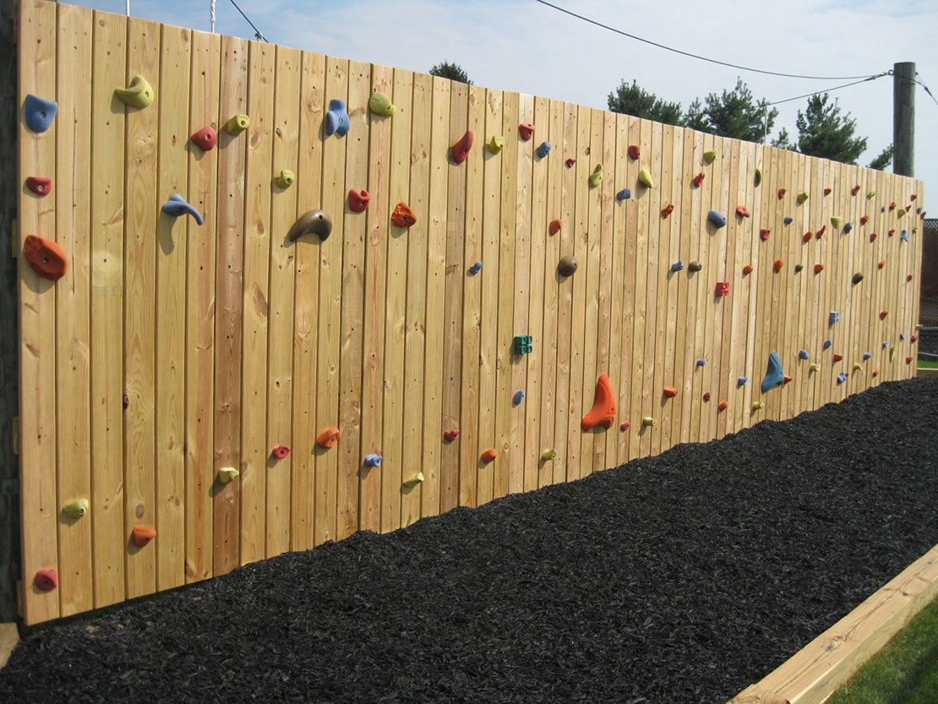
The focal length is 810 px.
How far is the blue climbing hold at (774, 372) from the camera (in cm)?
642.2
